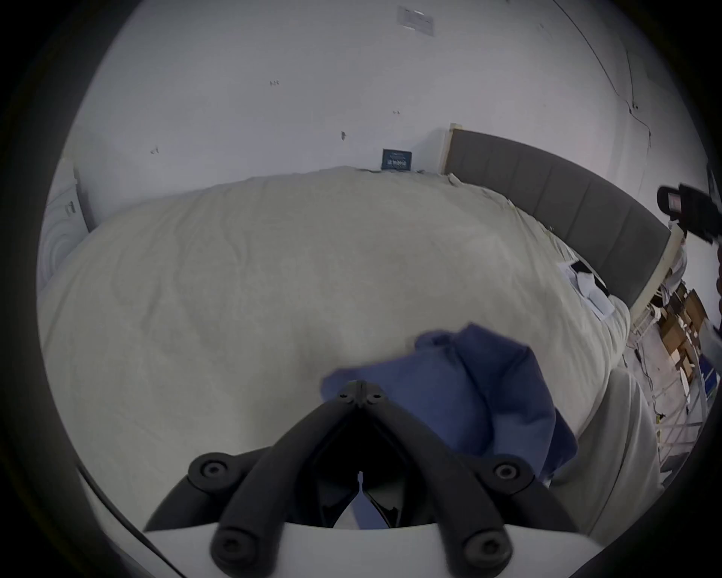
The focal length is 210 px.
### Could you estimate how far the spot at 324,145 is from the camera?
~34.8 inches

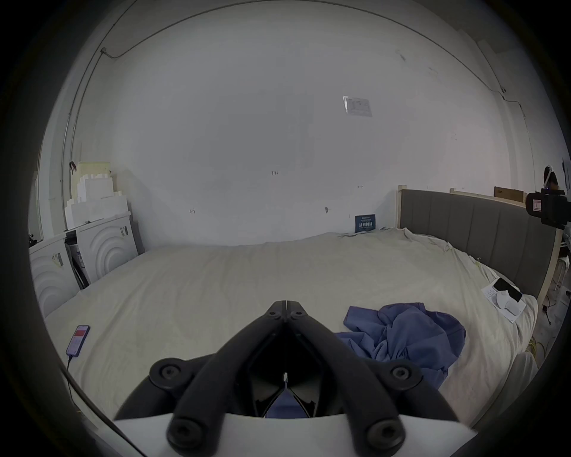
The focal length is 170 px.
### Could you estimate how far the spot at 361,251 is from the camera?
~31.4 inches

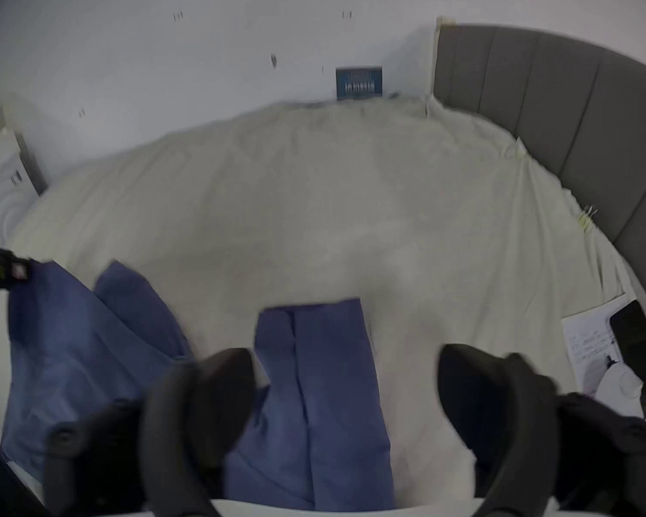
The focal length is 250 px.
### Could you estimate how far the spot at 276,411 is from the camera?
~6.7 inches

